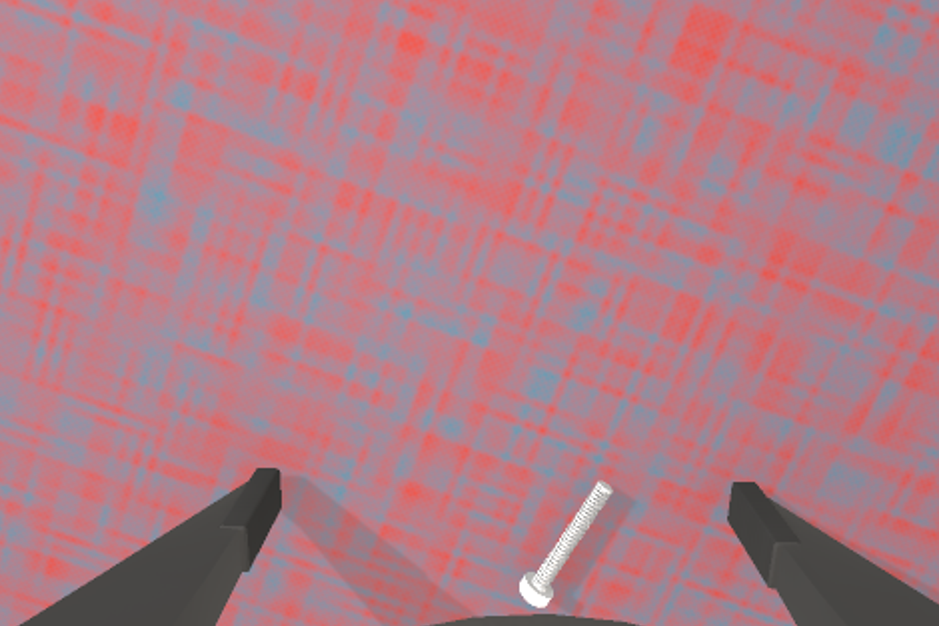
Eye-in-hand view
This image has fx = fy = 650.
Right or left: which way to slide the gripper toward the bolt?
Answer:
Confirmed: right.
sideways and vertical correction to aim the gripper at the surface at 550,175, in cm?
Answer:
Translate 0.9 cm to the right and 7.1 cm up.
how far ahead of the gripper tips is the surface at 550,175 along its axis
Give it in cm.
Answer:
Something like 0.6 cm.
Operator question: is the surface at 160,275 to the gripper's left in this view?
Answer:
Yes.
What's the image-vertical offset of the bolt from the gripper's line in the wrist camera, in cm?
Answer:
Go 1.2 cm down.
